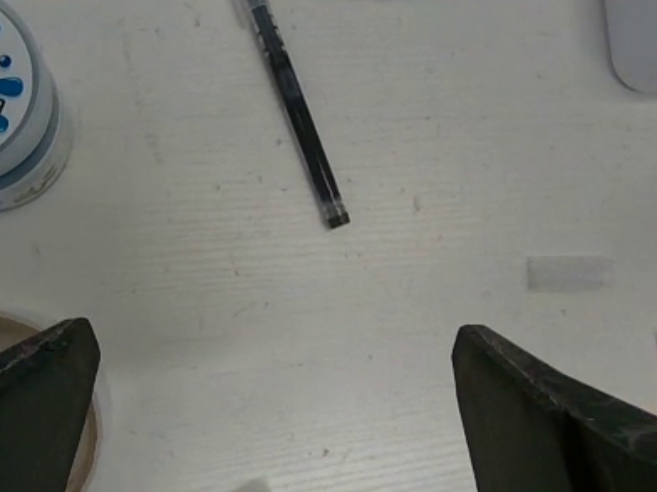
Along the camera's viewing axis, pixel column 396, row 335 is 297 mm out.
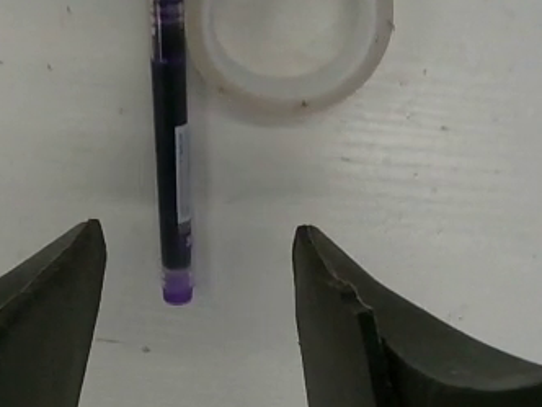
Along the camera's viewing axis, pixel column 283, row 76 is 178 mm out.
